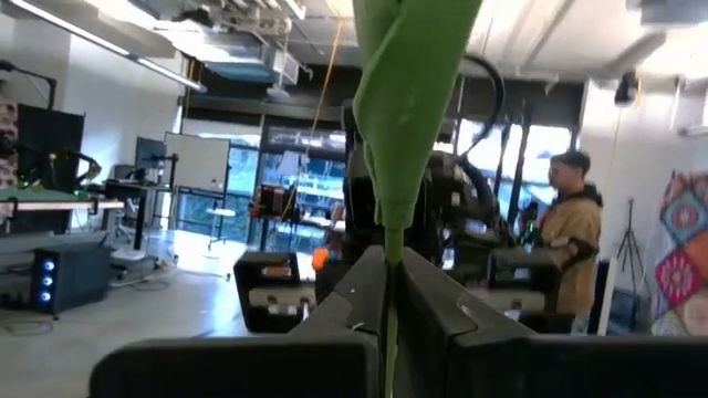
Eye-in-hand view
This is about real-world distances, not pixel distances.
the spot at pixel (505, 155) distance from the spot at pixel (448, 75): 16.3ft
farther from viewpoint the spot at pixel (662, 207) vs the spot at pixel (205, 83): the spot at pixel (205, 83)
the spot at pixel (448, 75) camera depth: 0.3ft
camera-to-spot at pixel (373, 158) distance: 0.3ft
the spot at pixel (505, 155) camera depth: 15.2ft
